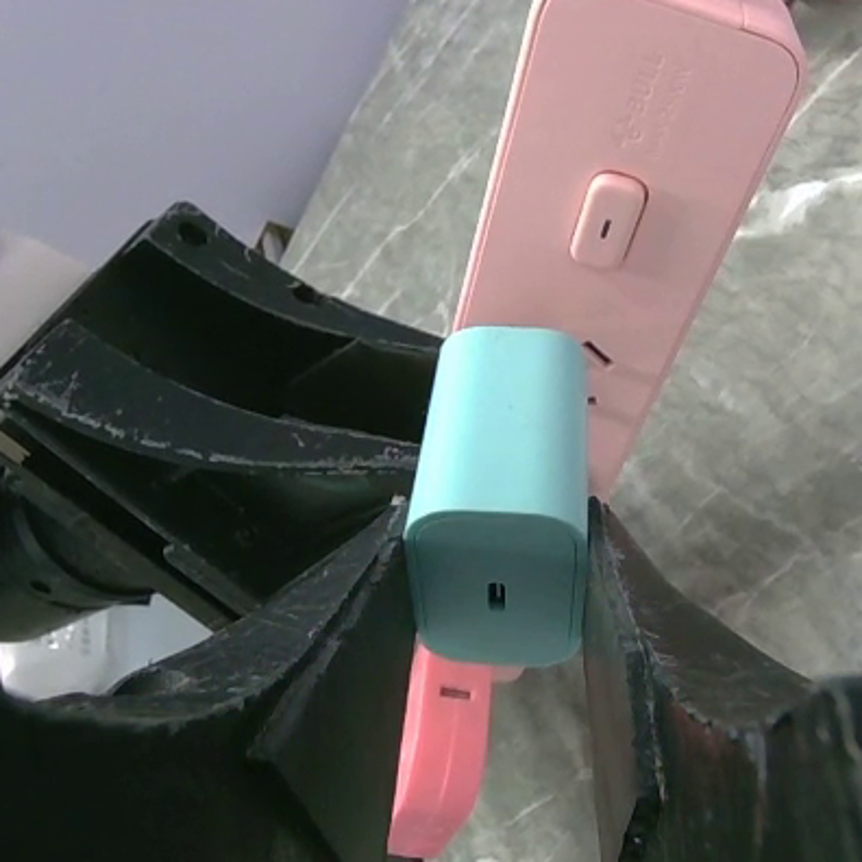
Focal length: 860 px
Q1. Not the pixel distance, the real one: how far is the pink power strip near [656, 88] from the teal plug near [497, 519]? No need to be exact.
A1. 7 cm

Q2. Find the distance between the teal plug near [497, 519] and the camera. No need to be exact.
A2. 12 cm

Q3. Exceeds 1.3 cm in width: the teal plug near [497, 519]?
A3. yep

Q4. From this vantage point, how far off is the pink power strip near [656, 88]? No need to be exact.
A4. 14 cm

